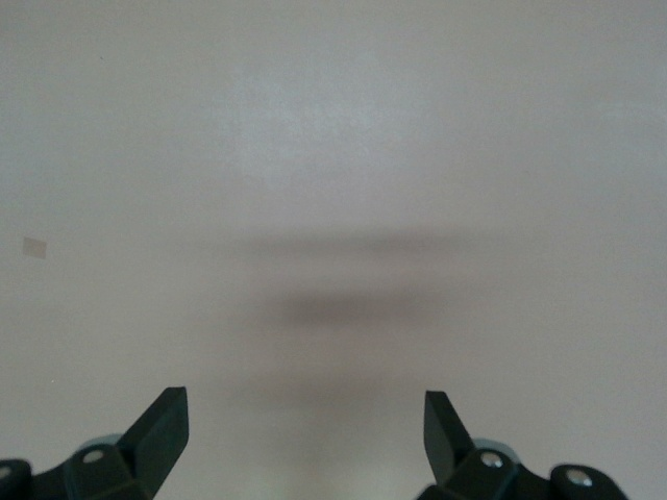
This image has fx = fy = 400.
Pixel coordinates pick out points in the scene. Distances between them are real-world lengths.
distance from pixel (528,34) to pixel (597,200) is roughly 9.0 inches
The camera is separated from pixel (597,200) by 20.8 inches.
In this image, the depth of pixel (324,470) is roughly 23.3 inches.
